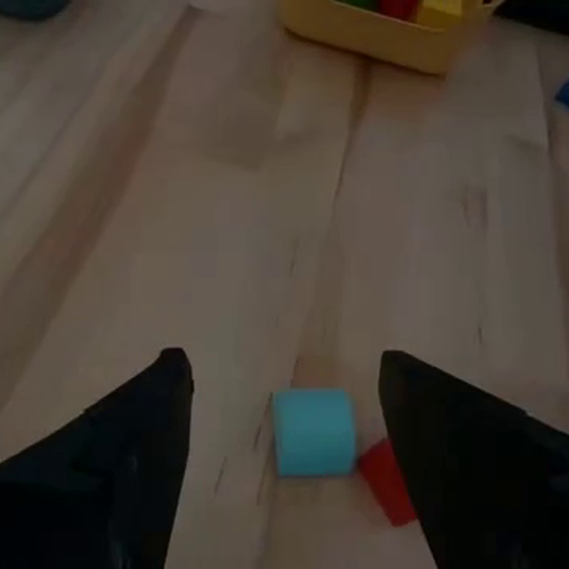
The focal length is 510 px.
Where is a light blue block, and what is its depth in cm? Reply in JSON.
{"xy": [310, 430], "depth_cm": 19.6}
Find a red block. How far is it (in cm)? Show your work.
Position in the image: (384, 478)
Opposite edges: (371, 446), (398, 525)
Size in the image = √((398 − 371)² + (525 − 446)²) = 83 px
Physical size ≈ 3.2 cm
Depth = focal length × physical size ÷ size in the image = 510 × 3.2 ÷ 83 = 19.7 cm
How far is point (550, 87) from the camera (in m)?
0.389
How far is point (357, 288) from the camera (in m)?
0.259
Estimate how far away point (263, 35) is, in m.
0.371
